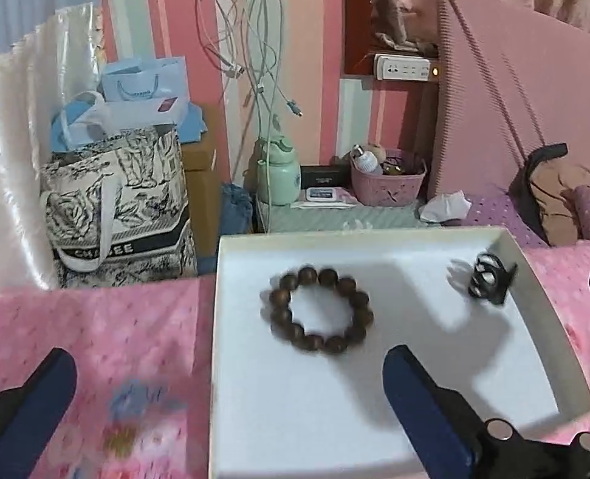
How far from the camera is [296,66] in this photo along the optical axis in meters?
0.841

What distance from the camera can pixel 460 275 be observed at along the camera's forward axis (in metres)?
0.383

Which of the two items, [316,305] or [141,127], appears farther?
[141,127]

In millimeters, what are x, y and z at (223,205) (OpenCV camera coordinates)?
(-187, -91, 981)

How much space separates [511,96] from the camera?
32.51 inches

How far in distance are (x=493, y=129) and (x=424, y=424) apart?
38.58 inches

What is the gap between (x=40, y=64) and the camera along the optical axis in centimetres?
42.6

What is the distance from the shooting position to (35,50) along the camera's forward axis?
38.0 cm

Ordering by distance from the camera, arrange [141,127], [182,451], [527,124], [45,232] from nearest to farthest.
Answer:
[182,451], [45,232], [141,127], [527,124]

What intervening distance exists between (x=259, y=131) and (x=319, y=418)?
0.798 m

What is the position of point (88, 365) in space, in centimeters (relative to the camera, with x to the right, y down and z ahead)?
(-17.2, 10.8, 27.2)

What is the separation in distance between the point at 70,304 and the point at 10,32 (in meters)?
0.300

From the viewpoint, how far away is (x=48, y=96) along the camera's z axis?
52.8 cm

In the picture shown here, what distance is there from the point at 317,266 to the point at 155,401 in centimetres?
20.4

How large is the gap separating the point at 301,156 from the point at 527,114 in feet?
2.183

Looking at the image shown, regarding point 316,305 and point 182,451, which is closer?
point 182,451

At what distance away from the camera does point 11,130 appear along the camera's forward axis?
0.976 feet

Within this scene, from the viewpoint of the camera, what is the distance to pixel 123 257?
55.0 centimetres

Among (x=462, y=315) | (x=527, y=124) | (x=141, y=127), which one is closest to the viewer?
(x=462, y=315)

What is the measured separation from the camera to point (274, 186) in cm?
93.3

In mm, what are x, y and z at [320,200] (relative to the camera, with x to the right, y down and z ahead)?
(68, -101, 981)

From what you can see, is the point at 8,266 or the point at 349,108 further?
the point at 349,108

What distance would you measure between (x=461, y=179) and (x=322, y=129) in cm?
39.3
